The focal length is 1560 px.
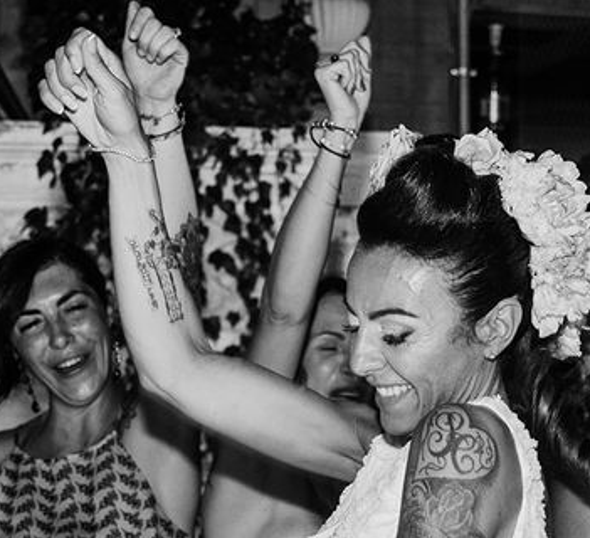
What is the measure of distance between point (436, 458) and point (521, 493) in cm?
11

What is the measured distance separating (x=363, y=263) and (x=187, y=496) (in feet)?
3.46

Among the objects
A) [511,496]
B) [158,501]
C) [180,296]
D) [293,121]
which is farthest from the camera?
[293,121]

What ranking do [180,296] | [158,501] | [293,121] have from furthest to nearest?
1. [293,121]
2. [158,501]
3. [180,296]

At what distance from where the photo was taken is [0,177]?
10.8ft

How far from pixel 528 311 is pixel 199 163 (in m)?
1.79

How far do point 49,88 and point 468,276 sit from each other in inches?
19.8

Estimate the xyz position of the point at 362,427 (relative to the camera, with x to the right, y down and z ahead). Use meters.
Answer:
(0.08, 0.18, 1.81)

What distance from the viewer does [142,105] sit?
190cm

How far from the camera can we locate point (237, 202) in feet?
11.1

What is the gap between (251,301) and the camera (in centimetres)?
332

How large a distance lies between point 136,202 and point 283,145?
5.45 feet

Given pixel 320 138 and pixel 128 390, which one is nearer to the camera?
pixel 320 138

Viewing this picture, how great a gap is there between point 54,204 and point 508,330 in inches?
76.6

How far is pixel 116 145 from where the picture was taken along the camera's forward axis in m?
1.67

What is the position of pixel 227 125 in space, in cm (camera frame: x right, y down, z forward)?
(-14, -31, 333)

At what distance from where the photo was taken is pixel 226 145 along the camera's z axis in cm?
327

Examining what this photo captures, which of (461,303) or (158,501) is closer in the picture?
(461,303)

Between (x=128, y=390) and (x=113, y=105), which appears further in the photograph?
(x=128, y=390)

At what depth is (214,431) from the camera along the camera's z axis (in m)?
1.74

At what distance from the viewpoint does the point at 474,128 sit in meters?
3.93

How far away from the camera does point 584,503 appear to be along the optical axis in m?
1.60

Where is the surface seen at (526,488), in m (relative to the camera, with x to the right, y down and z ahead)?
(0.22, 0.21, 1.46)
